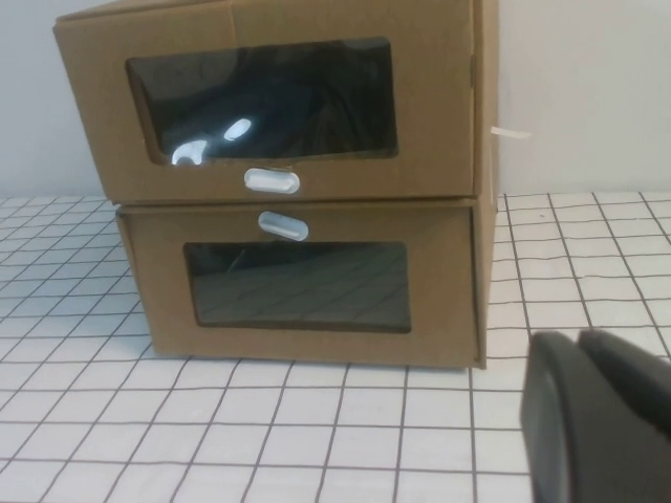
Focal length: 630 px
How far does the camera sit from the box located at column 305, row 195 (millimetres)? 452 mm
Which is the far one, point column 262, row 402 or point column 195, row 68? point column 262, row 402
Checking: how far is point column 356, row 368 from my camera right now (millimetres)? 525 mm
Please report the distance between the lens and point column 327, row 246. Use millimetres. 481 mm
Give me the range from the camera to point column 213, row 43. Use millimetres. 414 mm
